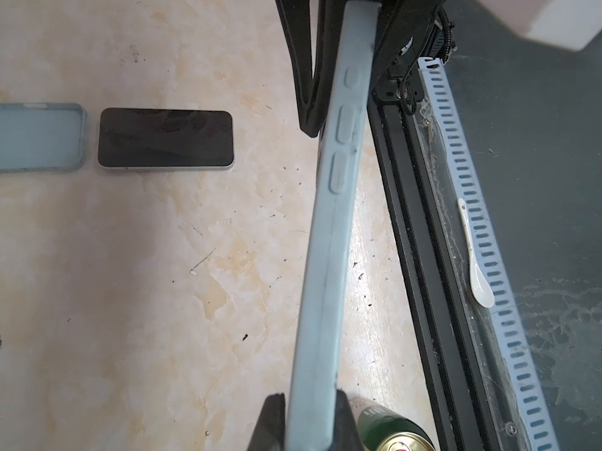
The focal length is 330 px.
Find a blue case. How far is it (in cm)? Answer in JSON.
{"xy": [16, 136], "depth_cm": 36.0}
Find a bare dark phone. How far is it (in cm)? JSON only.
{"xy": [147, 138], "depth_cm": 37.6}
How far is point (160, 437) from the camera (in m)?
0.304
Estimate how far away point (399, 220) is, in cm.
40.6
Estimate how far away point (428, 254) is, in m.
0.398
